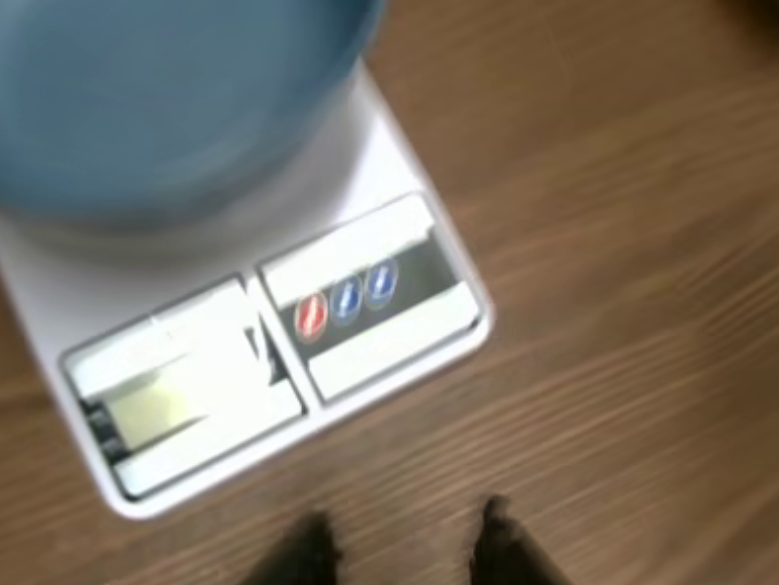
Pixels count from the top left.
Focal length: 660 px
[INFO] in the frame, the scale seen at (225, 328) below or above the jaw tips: above
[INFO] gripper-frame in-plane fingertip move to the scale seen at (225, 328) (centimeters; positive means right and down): [-7, 4]
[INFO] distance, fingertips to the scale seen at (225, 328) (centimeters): 16
